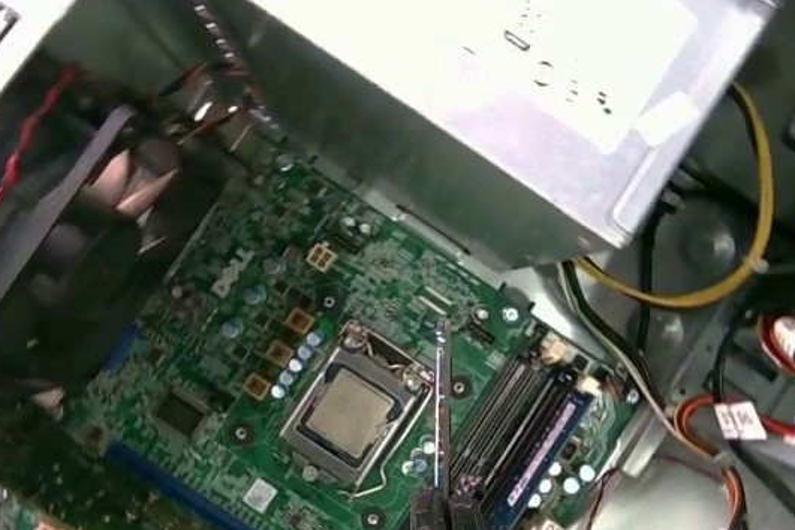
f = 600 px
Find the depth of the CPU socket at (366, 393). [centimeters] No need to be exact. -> Looks like 28 centimeters.
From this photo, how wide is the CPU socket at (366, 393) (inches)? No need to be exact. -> I'd estimate 2 inches.
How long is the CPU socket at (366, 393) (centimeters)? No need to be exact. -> 7 centimeters or so.
